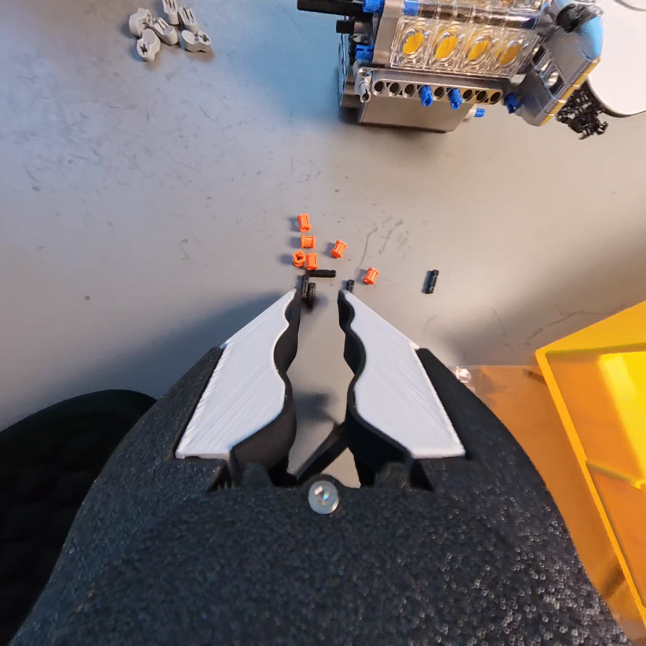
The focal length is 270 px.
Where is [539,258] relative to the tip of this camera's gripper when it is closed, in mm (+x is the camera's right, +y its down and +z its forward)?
(148, -30, 33)

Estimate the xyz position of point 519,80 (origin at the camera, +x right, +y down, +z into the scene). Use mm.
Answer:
(105, -129, 144)

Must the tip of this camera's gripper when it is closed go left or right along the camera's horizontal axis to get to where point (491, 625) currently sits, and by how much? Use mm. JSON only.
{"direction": "right", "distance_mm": 24}

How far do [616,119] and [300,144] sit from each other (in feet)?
0.791

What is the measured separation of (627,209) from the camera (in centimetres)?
19.9

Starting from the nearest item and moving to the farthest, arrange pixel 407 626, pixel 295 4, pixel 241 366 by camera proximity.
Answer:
pixel 407 626 < pixel 241 366 < pixel 295 4

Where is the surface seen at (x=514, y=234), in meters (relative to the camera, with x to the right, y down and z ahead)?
(0.131, -0.061, 0.185)

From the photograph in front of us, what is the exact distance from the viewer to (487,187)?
0.185 meters

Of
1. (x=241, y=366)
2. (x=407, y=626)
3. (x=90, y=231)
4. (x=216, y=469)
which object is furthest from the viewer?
(x=90, y=231)

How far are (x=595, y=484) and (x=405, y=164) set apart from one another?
8.34 inches

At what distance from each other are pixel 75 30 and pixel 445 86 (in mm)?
209

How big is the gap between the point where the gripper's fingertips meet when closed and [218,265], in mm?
63

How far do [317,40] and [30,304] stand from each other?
231 millimetres

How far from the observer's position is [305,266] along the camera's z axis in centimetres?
16.3

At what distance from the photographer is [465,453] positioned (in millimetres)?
64

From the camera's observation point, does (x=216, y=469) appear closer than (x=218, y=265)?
Yes

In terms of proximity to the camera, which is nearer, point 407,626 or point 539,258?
point 407,626

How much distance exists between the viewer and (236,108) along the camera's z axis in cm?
16.5

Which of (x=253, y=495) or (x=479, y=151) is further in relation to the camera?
(x=479, y=151)

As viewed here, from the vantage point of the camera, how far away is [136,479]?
2.28 inches

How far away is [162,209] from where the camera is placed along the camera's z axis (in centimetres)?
15.4

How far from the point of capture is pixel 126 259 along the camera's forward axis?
0.490ft

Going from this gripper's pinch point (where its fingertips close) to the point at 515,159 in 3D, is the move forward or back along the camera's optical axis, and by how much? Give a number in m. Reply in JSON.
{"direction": "forward", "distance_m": 0.037}

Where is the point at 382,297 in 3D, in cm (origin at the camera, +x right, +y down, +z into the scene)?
(3.7, -1.6, 16.9)

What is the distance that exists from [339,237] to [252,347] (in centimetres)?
10.1

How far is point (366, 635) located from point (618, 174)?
308 millimetres

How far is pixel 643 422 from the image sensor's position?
0.122 meters
